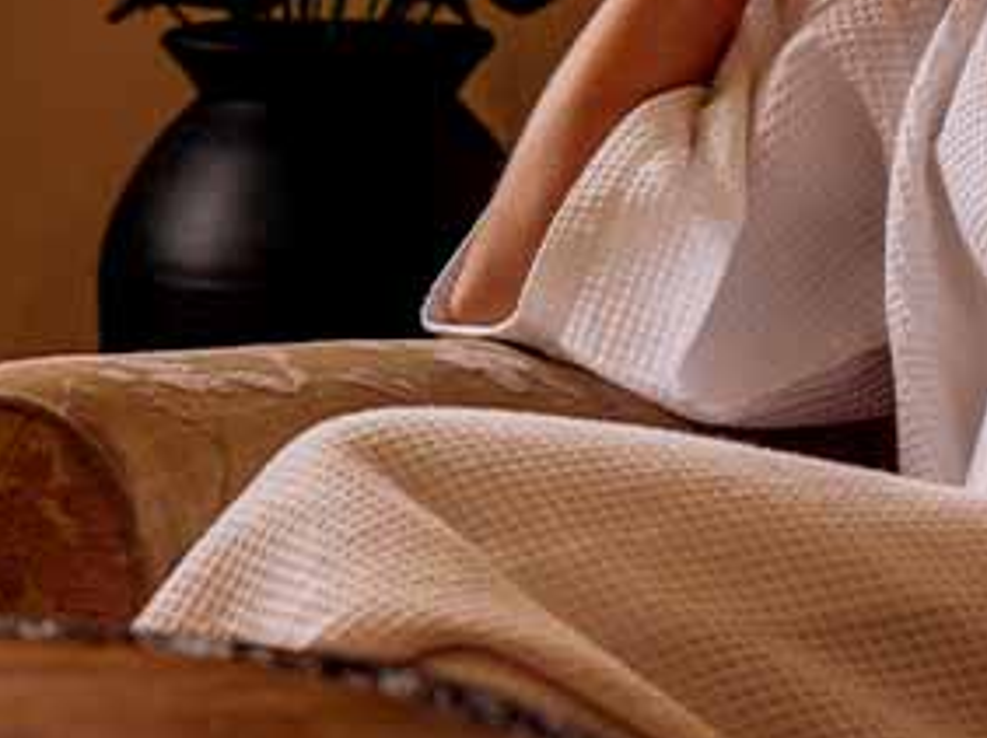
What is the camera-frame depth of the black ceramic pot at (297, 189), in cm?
372.3
